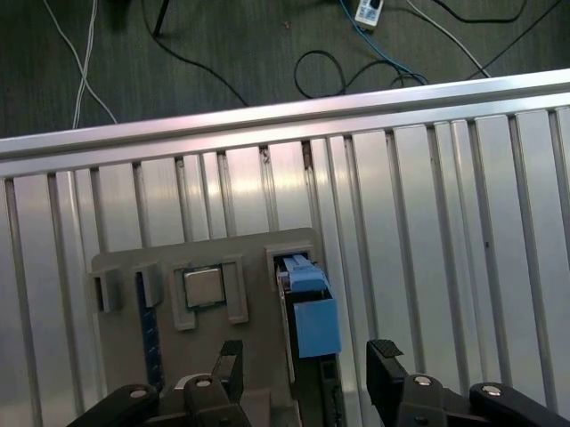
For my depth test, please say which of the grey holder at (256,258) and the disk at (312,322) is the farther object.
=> grey holder
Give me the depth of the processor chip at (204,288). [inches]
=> 12.2
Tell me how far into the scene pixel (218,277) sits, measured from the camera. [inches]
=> 12.3
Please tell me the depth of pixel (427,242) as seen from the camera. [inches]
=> 13.1
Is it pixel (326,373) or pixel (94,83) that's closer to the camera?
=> pixel (326,373)
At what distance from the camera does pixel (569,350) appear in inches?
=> 13.1
